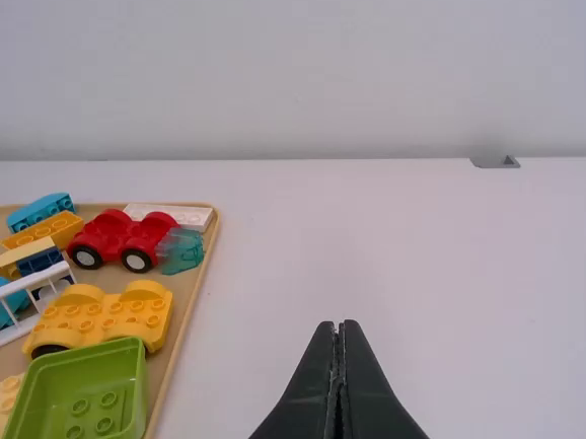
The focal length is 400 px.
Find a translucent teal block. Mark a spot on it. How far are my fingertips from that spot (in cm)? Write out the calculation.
Where the fingertips would meet: pixel (335, 343), depth ≈ 9.5 cm
Translucent teal block: pixel (180, 250), depth ≈ 36.1 cm
Ahead = object depth - fingertip depth = 36.1 - 9.5 = 26.6 cm
Right of the fingertips ≈ -14.0 cm
Down from the fingertips ≈ 1.3 cm
Distance = sqrt(ahead^2 + right^2 + down^2) = sqrt(26.6^2 + (-14.0)^2 + 1.3^2) = 30.1 cm
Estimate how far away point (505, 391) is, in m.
0.28
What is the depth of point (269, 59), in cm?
51.2
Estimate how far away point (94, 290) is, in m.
0.31
